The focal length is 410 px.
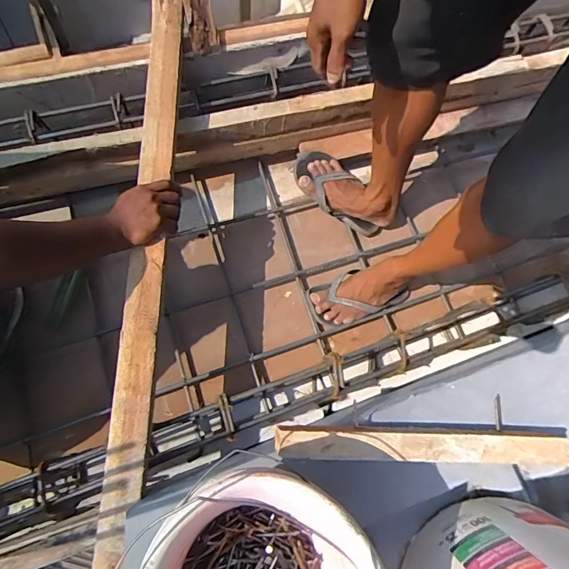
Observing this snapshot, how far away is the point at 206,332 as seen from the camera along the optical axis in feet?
2.865

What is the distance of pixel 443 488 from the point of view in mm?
549

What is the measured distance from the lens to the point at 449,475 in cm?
54.4

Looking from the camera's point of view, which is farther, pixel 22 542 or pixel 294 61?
pixel 294 61

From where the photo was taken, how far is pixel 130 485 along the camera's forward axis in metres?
0.562

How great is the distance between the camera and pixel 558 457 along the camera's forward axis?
20.13 inches

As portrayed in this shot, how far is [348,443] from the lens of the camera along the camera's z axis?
48.6 cm

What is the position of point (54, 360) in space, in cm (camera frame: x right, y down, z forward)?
(-47.6, 15.9, 81.0)

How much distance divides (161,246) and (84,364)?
1.165 feet

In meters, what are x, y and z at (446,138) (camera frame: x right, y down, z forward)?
(0.397, -0.356, 1.066)

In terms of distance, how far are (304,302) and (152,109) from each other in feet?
1.598

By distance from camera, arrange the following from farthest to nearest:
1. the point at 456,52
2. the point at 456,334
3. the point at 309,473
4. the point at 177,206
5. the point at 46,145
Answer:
1. the point at 456,334
2. the point at 46,145
3. the point at 177,206
4. the point at 456,52
5. the point at 309,473

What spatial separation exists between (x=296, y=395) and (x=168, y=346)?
285mm

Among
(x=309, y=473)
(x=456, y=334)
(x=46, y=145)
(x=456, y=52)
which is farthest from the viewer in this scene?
(x=456, y=334)

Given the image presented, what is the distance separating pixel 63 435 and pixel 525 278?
1057 mm

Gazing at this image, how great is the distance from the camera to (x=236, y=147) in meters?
0.924

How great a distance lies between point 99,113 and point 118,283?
0.348 m

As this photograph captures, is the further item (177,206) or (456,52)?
(177,206)

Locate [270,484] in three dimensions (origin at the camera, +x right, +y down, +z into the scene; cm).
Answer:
(-1.2, 17.6, 35.1)

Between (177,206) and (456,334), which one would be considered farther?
(456,334)

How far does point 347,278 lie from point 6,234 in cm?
64.1

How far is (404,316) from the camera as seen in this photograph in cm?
93.0

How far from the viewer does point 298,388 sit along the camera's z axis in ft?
2.800
